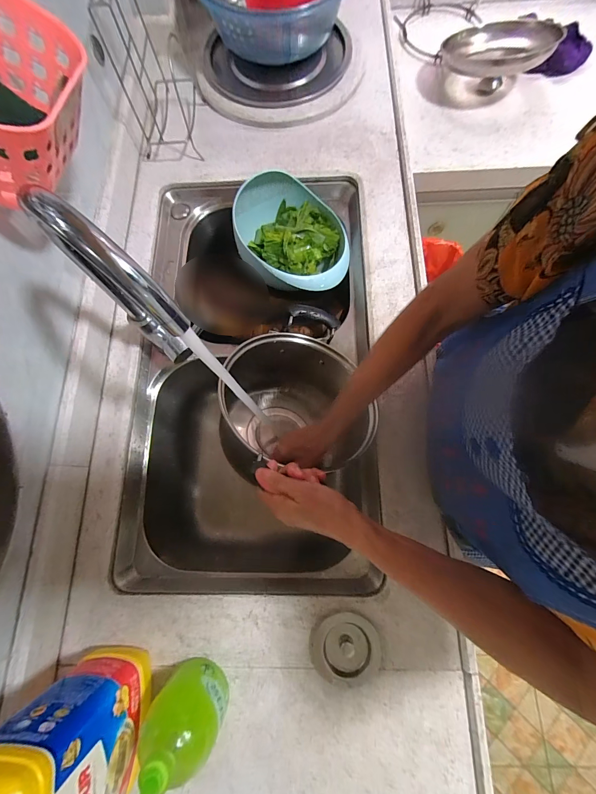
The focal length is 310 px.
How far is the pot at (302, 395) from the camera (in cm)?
55.5
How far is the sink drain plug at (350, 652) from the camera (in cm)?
41.7
